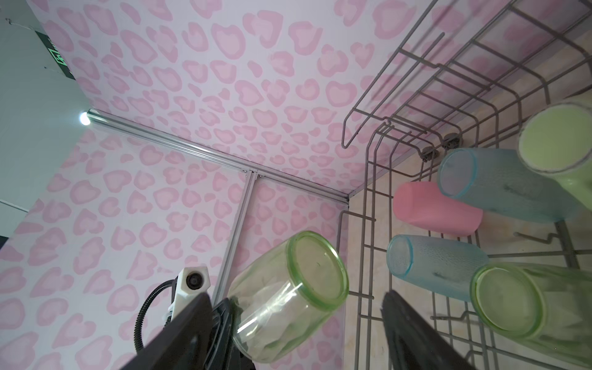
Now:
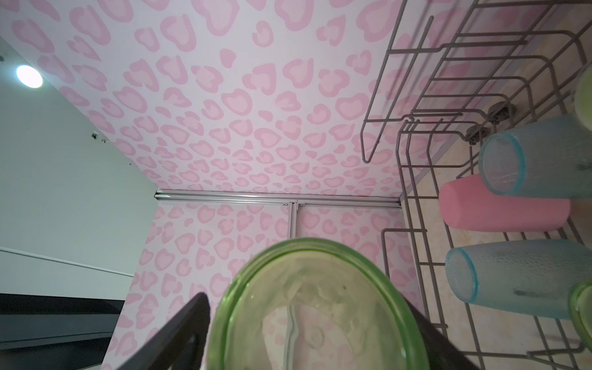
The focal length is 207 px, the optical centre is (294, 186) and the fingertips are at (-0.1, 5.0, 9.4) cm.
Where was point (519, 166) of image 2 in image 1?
[471, 175]
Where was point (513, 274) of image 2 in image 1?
[436, 260]
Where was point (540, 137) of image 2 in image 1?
[490, 159]
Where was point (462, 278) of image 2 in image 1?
[400, 258]
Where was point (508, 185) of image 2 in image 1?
[457, 189]
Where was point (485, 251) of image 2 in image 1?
[422, 240]
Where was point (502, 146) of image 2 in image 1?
[463, 158]
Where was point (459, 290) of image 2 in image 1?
[395, 267]
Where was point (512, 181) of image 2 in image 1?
[461, 187]
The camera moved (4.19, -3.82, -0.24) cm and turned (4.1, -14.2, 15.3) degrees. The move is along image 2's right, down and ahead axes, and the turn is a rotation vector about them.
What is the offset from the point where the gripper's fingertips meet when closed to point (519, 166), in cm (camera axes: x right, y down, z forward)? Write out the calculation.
Same point in image 1: (471, 175)
Lens distortion: small
With the camera's turn undone = (471, 175) rotated by (-4.1, 14.2, -15.3) degrees = (572, 121)
Shift in x = 572 - 519 = 53 px
Pixels from centre = 572 - 294 = 278 px
Depth = (focal length × move right - pixels from centre × move ahead) / shift = (207 × 4.19 - 278 × (-0.24)) / 53 = (867.33 - (-66.72)) / 53 = 934.05 / 53 = 17.6 cm
Right of the camera = (x - centre x) × depth / focal length = (519 - 294) × 17.6 / 207 = 19.1 cm
Down from the camera = (y - centre y) × depth / focal length = (166 - 186) × 17.6 / 207 = -1.7 cm
From the fingertips = (right, down, depth) - fingertips = (19.1, -1.7, 17.6) - (-0.1, 5.0, 9.4) = (19.2, -6.7, 8.2) cm
Between the fingers? no
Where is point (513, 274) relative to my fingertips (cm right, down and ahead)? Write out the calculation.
Same point in image 1: (436, 260)
Lens distortion: small, but non-square pixels can throw off triangulation
Estimated depth ≈ 21.6 cm
Right of the camera ≈ 23.0 cm
Down from the camera ≈ 8.6 cm
From the fingertips = (right, down, depth) - fingertips = (23.0, 8.6, 21.6) - (-0.1, 5.0, 9.4) = (23.1, 3.6, 12.2) cm
Between the fingers? no
